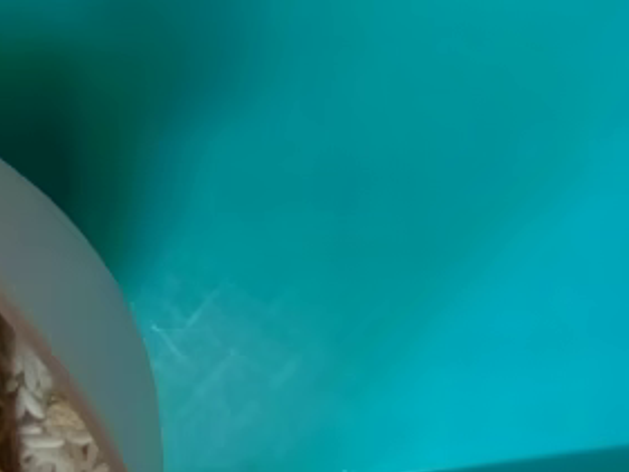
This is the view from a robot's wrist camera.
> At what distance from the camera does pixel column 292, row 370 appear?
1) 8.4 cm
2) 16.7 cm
2) 16.7 cm
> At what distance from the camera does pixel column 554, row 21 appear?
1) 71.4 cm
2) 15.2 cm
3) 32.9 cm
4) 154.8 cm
2) 15.2 cm
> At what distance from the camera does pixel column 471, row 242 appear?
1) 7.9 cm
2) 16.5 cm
2) 16.5 cm
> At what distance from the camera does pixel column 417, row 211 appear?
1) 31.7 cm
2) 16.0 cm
2) 16.0 cm
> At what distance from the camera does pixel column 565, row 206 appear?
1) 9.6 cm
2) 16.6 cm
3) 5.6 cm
2) 16.6 cm
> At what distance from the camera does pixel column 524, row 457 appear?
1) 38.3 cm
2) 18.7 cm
2) 18.7 cm
